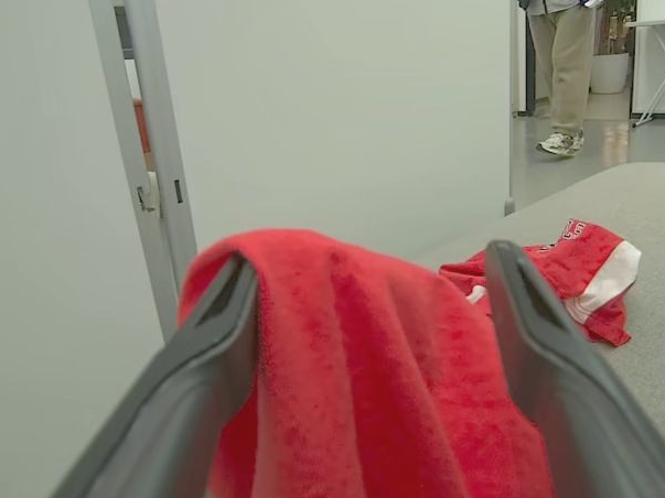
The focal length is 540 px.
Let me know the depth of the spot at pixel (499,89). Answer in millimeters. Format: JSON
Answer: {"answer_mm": 1331}
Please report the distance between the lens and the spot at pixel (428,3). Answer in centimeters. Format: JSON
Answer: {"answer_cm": 110}
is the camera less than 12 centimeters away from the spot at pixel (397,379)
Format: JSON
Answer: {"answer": true}
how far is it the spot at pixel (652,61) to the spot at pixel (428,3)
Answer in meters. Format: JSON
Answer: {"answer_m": 3.13}
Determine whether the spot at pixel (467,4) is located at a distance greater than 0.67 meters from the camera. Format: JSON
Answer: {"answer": true}
